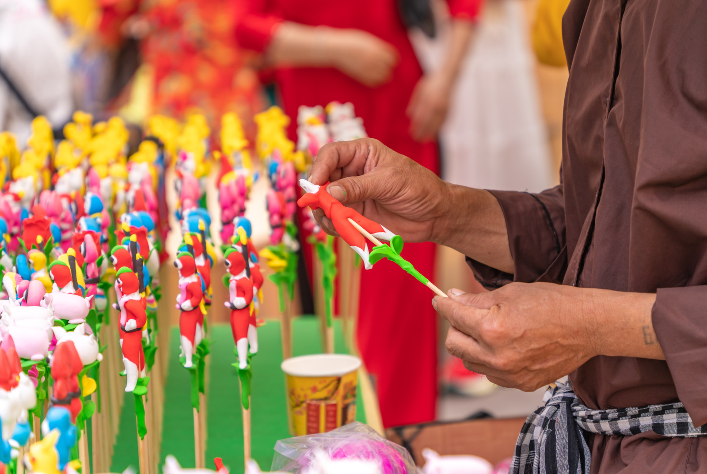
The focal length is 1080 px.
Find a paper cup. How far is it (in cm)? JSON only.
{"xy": [321, 391], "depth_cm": 105.6}
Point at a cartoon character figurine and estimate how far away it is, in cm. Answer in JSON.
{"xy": [240, 306], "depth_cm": 93.0}
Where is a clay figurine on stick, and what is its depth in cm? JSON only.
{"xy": [360, 230], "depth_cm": 87.9}
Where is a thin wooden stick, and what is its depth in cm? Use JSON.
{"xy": [380, 243], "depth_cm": 87.0}
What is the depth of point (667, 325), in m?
0.80
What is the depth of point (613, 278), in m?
0.88
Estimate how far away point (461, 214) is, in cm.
102.8
